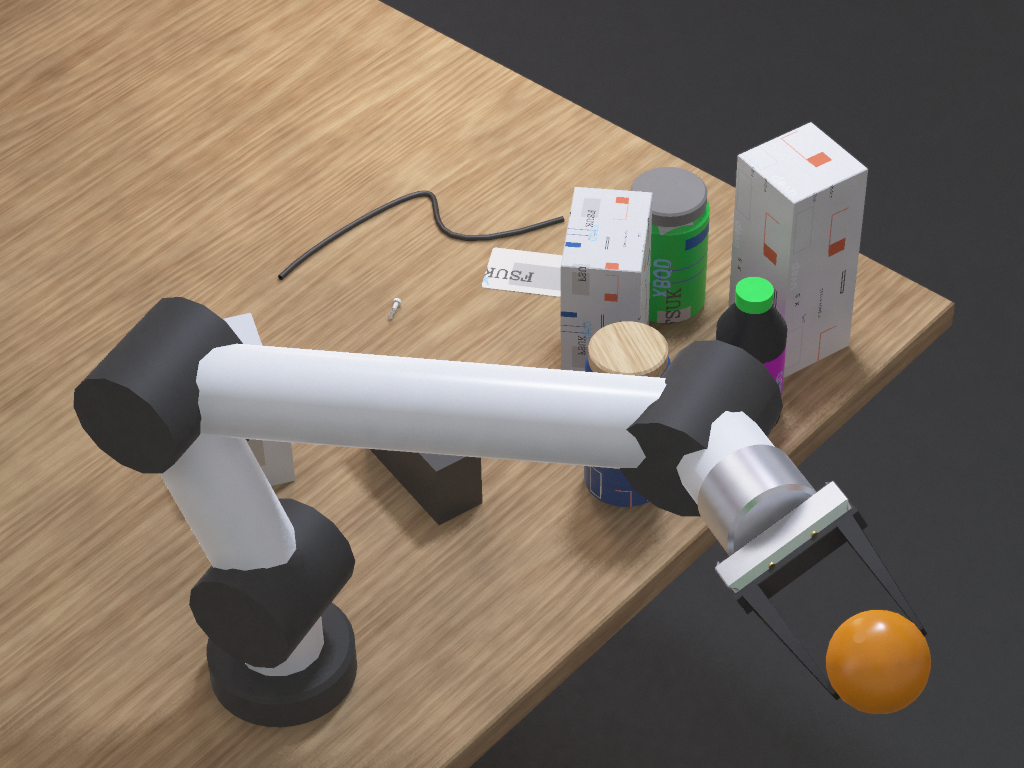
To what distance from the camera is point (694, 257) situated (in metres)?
2.111

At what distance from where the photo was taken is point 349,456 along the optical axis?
205.4 cm

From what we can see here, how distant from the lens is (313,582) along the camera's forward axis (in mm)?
1793

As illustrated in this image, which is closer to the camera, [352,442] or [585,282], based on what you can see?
[352,442]

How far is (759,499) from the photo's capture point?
5.325ft

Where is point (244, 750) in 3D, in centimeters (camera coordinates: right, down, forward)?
(-19.8, 27.1, 184.1)

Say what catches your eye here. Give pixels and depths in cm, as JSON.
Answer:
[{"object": "card", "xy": [524, 272], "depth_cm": 221.2}, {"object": "jar", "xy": [676, 242], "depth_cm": 209.0}]

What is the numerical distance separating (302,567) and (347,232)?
1.764ft

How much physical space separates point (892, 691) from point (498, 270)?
2.629ft

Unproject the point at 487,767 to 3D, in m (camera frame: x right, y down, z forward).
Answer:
(-0.026, 0.412, 2.680)

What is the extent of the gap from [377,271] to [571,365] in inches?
9.69

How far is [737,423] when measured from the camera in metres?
1.687

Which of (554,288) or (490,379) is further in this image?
(554,288)

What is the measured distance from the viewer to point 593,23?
3.632m

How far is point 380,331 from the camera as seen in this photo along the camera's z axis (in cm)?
216.1

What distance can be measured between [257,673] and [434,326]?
1.411ft

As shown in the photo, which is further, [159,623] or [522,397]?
[159,623]

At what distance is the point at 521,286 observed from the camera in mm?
2198
